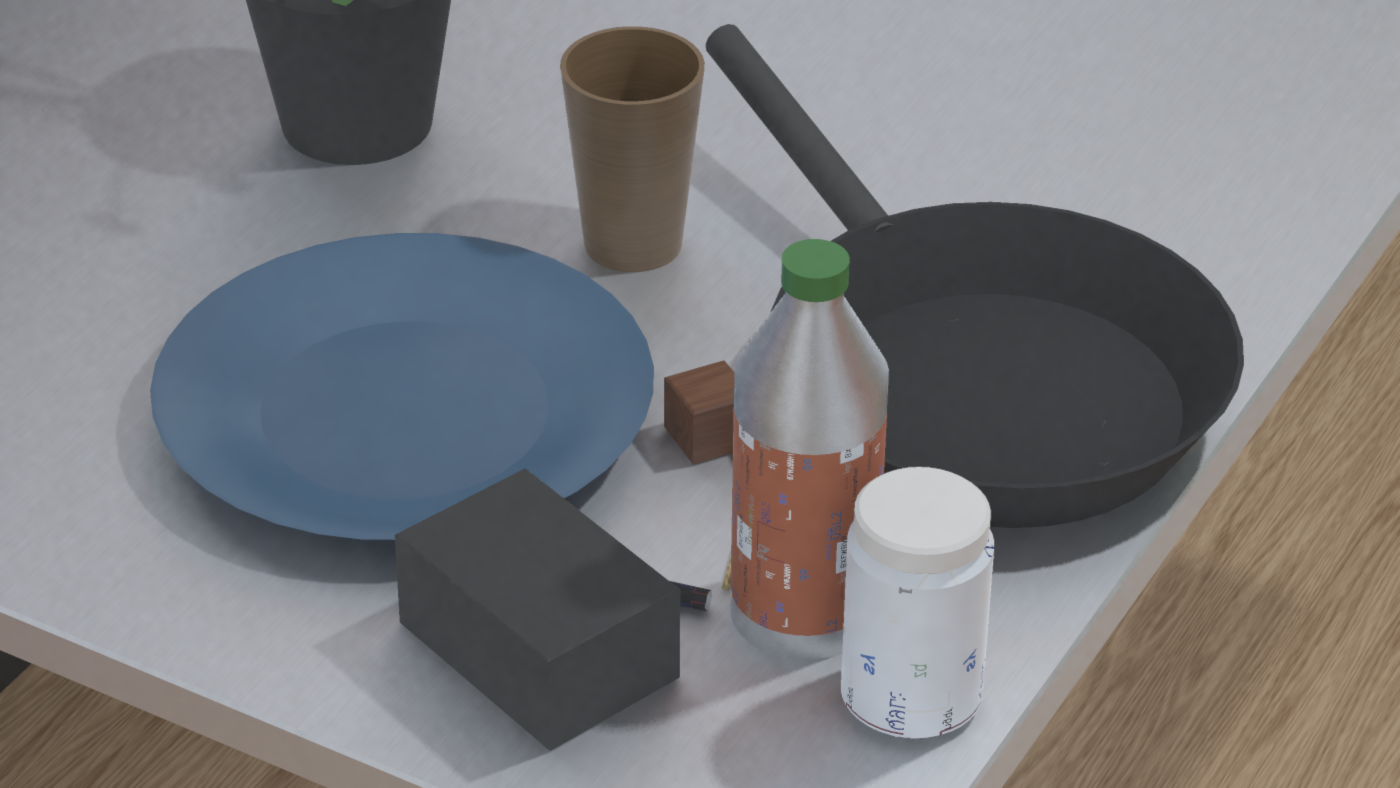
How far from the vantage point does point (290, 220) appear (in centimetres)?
195.5

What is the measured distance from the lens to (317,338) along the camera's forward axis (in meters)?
1.863

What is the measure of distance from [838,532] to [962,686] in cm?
9.0

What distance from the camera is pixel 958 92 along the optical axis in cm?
206.2

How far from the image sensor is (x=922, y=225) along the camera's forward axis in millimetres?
1889

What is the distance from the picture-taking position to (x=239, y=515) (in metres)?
1.756

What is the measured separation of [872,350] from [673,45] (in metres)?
0.347

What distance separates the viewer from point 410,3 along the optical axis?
192.7cm

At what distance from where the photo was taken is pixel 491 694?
1.648 meters

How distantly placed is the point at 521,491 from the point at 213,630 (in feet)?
0.526

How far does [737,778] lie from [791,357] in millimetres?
193

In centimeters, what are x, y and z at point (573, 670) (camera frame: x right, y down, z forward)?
(-5.7, 12.4, 160.6)

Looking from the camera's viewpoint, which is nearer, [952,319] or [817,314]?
[817,314]

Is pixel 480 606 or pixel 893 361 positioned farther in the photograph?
pixel 893 361

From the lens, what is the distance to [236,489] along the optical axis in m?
1.742

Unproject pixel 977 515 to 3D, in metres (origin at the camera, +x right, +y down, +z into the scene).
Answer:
(0.123, 0.054, 1.580)

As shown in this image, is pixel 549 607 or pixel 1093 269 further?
pixel 1093 269

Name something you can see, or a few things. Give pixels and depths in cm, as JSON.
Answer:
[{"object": "cup", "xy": [632, 141], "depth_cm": 185.7}, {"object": "block", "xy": [701, 411], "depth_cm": 177.1}]
